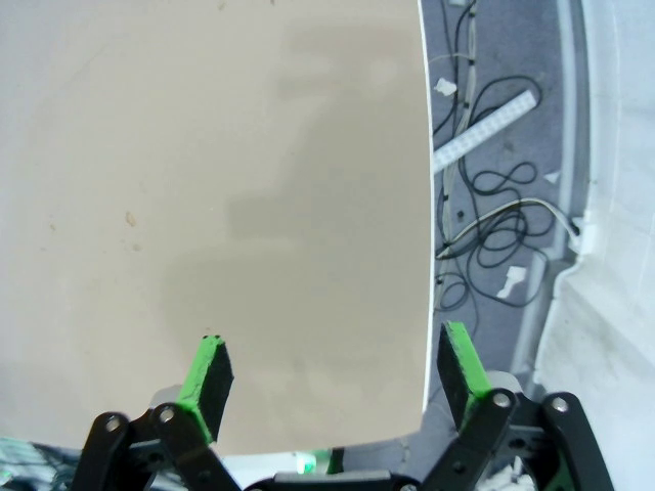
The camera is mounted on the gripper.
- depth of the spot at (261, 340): 31 centimetres
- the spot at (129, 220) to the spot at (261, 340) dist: 15 centimetres
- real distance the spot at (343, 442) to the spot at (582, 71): 142 centimetres
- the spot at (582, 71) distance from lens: 101 centimetres
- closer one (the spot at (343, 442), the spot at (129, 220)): the spot at (129, 220)
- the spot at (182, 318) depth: 29 centimetres
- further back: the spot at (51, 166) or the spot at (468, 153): the spot at (468, 153)
